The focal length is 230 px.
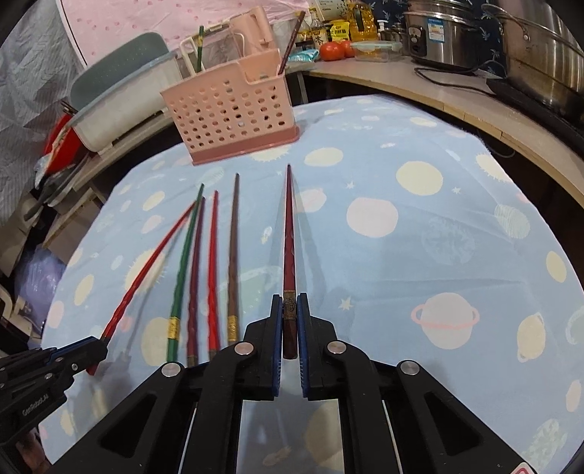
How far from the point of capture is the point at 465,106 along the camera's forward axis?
0.278 metres

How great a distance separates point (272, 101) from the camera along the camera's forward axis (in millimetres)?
292

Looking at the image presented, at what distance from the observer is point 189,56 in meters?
0.547

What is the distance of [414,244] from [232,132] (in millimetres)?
291

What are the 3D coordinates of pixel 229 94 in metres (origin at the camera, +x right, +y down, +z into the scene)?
(-0.086, -0.199, 0.277)

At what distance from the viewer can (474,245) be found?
156 mm

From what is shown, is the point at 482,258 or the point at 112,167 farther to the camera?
the point at 112,167

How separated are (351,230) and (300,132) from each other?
226mm

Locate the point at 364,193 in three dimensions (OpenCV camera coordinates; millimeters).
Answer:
(72, -43, 224)

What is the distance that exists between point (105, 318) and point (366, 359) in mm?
271

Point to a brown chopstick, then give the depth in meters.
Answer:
(291, 41), 0.254 meters

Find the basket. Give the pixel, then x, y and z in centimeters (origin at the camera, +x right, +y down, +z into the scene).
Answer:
(232,114), at (-8.6, -17.7, 30.1)

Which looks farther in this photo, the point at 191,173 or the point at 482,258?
the point at 191,173

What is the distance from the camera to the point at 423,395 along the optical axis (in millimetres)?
47

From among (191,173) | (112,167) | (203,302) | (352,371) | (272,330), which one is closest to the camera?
(352,371)

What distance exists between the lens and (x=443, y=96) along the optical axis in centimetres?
31.3

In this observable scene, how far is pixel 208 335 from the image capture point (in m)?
0.160

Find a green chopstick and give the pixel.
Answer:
(200, 50)

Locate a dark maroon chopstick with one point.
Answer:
(288, 239)

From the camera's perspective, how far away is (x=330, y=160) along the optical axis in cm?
27.7

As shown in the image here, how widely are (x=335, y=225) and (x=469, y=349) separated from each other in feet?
0.491
